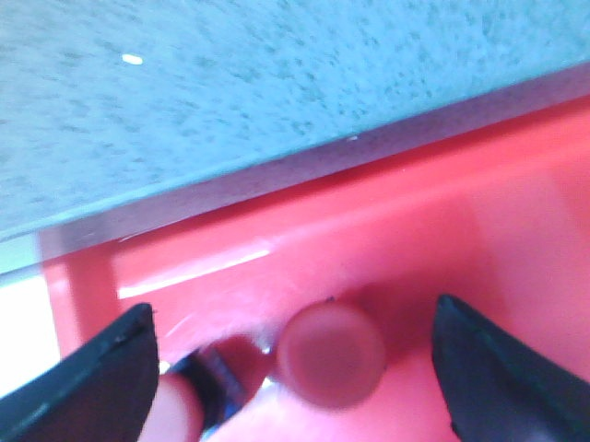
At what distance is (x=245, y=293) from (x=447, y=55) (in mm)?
150

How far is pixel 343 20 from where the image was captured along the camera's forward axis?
16.0 cm

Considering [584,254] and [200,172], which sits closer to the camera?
[200,172]

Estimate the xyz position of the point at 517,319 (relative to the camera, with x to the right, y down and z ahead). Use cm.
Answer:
(11.0, 5.4, 22.4)

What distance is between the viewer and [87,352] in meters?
0.09

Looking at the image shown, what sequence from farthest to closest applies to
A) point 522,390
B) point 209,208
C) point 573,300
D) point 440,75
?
point 573,300, point 209,208, point 440,75, point 522,390

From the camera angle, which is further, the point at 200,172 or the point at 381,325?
the point at 381,325

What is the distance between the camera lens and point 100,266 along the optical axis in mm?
243

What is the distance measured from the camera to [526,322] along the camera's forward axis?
0.733 ft

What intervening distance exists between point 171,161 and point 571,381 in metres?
0.13

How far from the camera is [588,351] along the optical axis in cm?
21.8

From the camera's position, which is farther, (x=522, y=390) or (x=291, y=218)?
(x=291, y=218)

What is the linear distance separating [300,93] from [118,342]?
0.330 feet

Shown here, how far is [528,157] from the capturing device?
23.9 centimetres

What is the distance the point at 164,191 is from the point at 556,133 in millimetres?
203

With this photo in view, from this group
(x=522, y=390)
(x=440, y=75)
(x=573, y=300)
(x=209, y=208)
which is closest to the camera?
(x=522, y=390)

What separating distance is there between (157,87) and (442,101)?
0.10m

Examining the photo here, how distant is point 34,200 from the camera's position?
160 mm

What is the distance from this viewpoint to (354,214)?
0.795 ft

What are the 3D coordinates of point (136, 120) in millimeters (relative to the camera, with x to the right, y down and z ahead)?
(-55, -32, 161)

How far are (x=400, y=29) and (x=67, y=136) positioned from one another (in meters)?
0.12

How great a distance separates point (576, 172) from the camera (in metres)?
0.23

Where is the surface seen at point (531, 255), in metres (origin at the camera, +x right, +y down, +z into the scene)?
(0.120, 0.023, 0.229)
